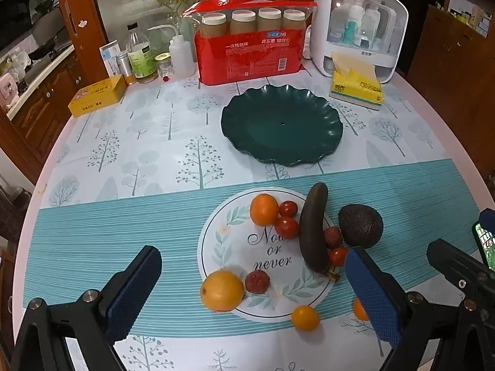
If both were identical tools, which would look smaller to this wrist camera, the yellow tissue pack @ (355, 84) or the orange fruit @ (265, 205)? the yellow tissue pack
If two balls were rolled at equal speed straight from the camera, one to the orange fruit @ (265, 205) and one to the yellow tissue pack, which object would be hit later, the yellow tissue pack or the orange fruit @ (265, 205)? the yellow tissue pack
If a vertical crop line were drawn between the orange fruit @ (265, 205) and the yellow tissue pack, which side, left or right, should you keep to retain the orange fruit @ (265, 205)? left
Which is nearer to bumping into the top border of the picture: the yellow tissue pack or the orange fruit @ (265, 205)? the yellow tissue pack
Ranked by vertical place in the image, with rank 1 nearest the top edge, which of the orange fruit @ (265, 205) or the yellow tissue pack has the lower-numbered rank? the yellow tissue pack
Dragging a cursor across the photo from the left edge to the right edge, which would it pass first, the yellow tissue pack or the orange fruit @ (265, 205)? the orange fruit
